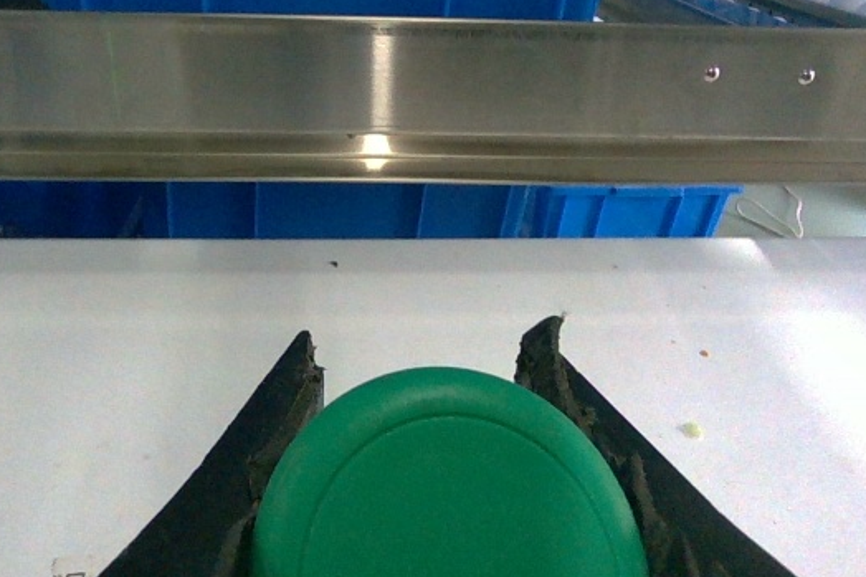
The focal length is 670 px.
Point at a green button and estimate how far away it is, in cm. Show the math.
Pixel: (448, 486)
Edges: (271, 476), (615, 476)
Span in the image = 615 − 271 = 344 px
Actual span ≈ 3.5 cm
Distance = focal length × actual span / span in the image = 670 × 3.5 / 344 = 6.8 cm
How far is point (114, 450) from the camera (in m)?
0.341
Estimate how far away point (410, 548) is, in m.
0.062
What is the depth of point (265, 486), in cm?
6.7
